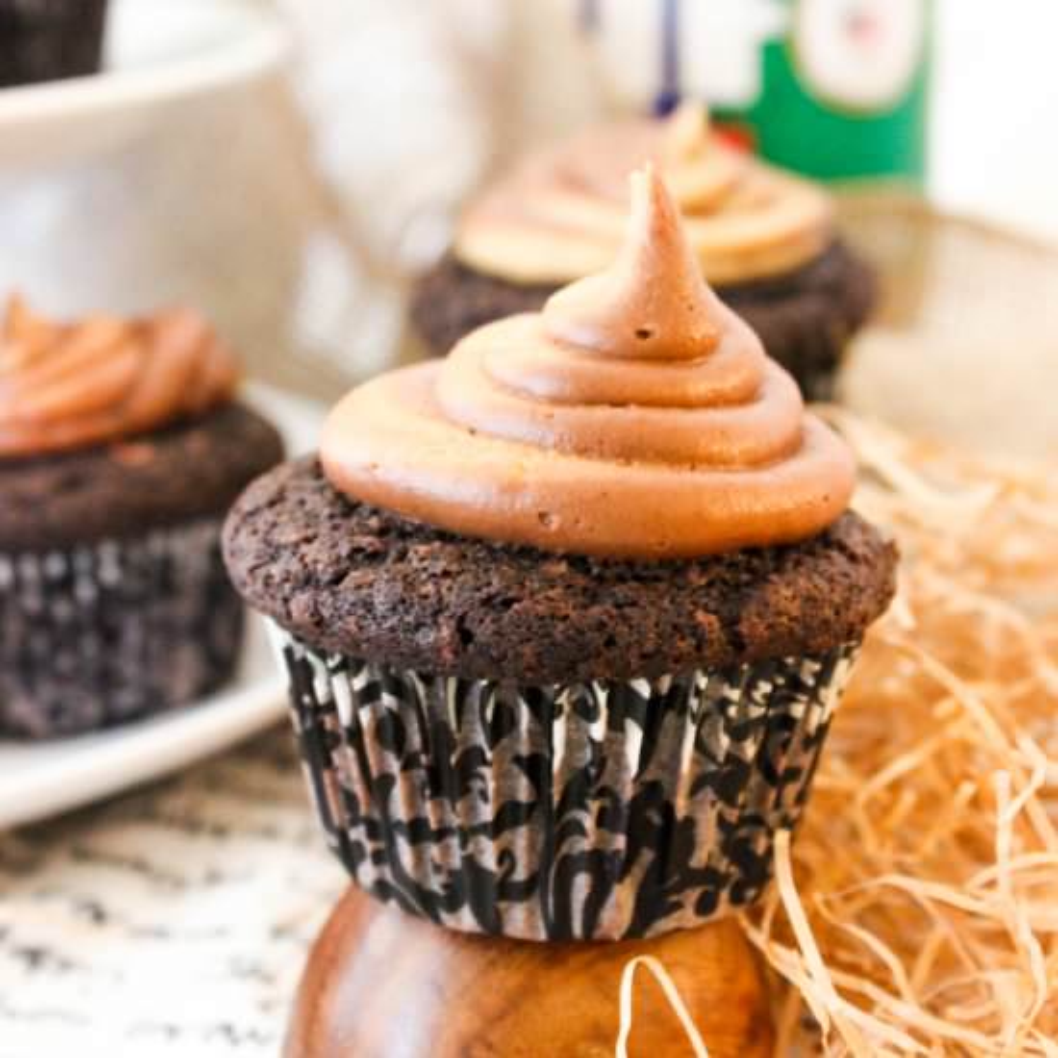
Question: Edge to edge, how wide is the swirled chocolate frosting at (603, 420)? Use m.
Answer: approximately 0.058m

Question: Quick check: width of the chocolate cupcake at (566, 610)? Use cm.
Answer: approximately 7.3cm

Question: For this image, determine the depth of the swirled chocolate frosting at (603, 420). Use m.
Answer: approximately 0.304m

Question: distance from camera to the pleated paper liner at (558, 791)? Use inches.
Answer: approximately 12.0in

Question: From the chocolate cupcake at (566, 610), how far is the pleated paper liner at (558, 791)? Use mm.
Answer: approximately 26mm

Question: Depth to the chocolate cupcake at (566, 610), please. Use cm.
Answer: approximately 29.2cm

